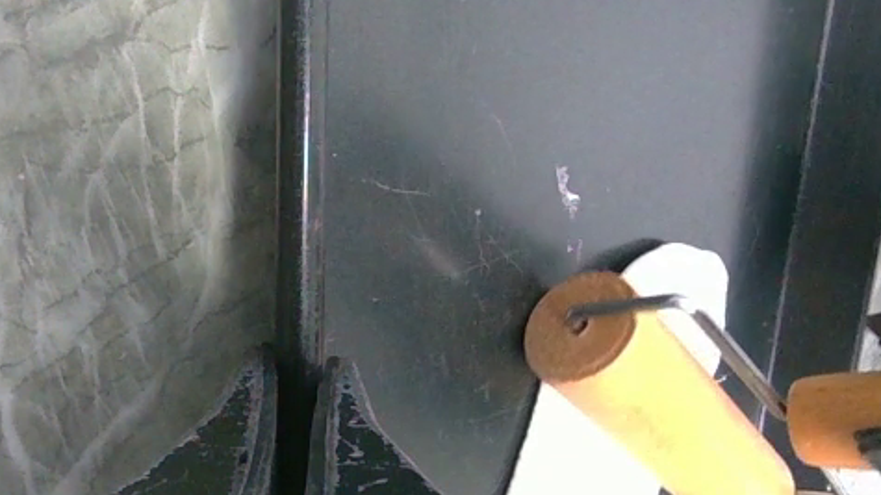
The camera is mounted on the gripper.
If I flick the wooden roller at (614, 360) sideways toward whichever left-or-right border of the image is farthest, does it go left or right? Left
Swiping the wooden roller toward the gripper: right or left, from the camera's view? Left
To move the black tray at (620, 4) farther from the middle of the picture, which way would it have to go, left or right? Right
